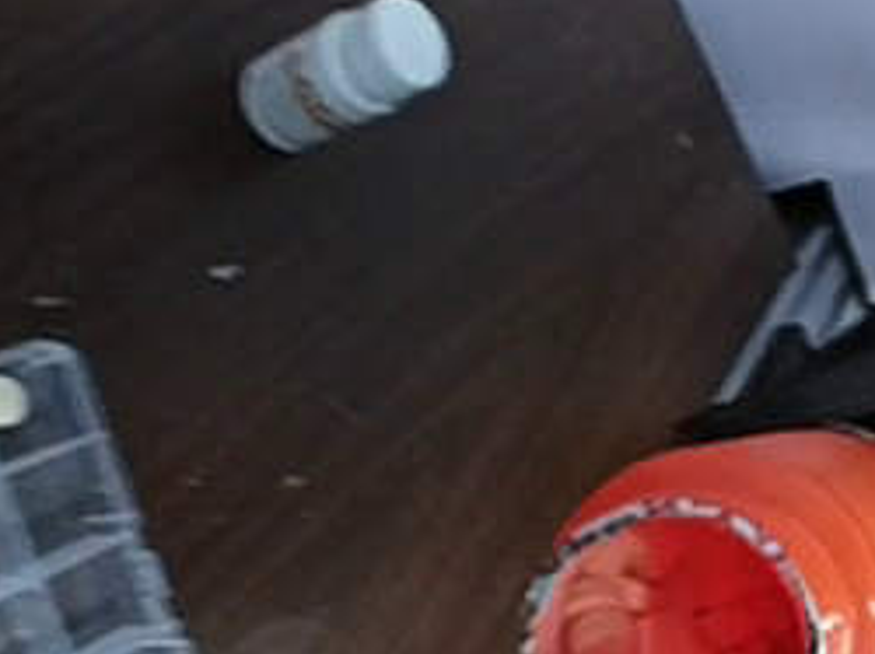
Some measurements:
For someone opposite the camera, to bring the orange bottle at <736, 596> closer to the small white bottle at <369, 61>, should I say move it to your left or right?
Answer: right
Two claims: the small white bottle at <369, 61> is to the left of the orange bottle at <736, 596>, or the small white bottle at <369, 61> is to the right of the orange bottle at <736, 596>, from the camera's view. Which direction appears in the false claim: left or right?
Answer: right
